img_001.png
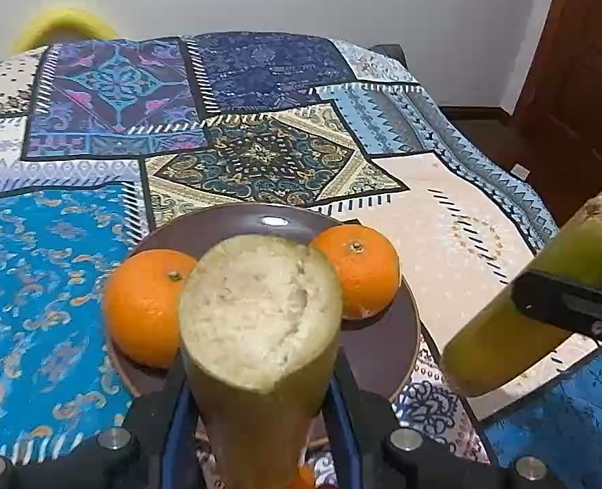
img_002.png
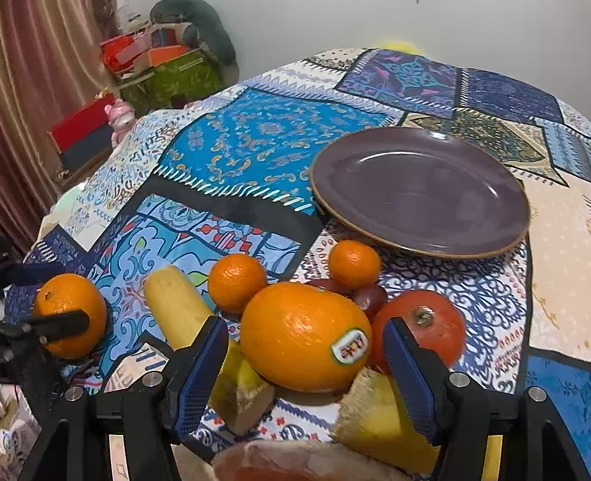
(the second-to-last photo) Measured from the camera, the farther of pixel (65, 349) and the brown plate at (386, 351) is the brown plate at (386, 351).
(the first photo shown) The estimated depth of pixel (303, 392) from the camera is 3.2 inches.
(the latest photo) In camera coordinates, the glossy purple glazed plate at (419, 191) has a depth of 9.1 inches.
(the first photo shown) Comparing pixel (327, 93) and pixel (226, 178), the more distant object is pixel (327, 93).
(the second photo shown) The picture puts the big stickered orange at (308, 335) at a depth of 4.3 inches.
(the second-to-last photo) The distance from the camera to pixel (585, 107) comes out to 63.0 inches.
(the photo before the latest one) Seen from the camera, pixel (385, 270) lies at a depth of 10.1 inches.
